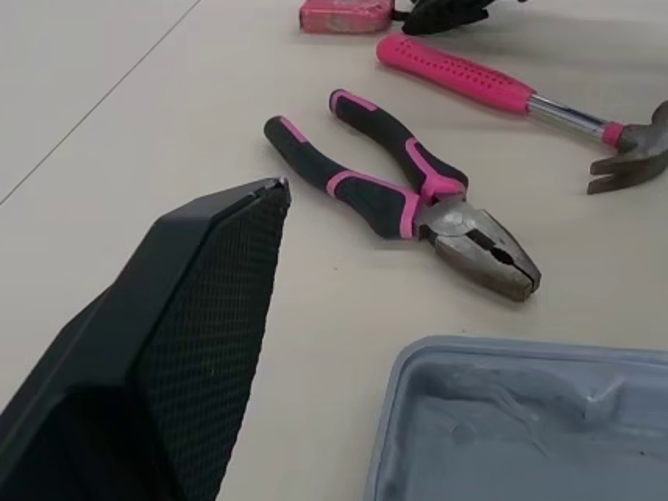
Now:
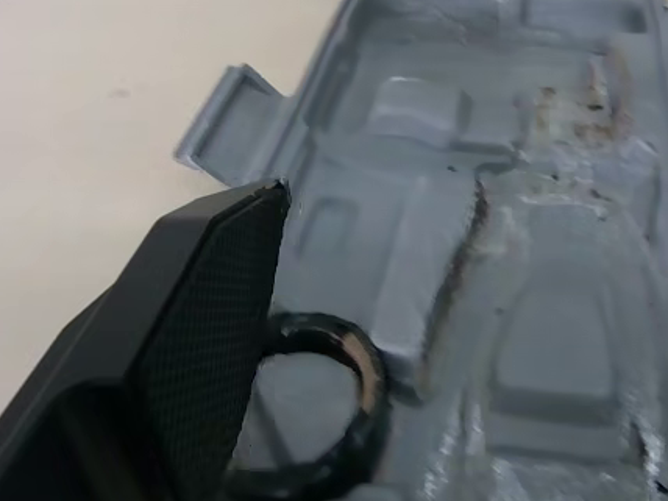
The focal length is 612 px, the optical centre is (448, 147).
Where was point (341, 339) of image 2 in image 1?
out of view
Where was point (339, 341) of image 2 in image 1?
out of view
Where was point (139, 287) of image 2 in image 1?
on the gripper
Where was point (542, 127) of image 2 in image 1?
out of view
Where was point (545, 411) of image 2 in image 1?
out of view
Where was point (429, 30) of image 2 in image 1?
[493, 418]
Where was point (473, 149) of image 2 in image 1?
out of view
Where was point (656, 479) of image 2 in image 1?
out of view
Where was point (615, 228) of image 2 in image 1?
out of view
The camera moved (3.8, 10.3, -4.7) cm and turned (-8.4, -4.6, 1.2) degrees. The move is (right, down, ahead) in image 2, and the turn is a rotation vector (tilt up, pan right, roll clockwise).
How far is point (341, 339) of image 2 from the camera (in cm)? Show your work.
Match in image 1: out of view, so can't triangulate
Depth by eye ≈ 14.4 cm
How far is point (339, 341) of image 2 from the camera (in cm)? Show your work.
Match in image 1: out of view, so can't triangulate
Depth by eye ≈ 14.4 cm
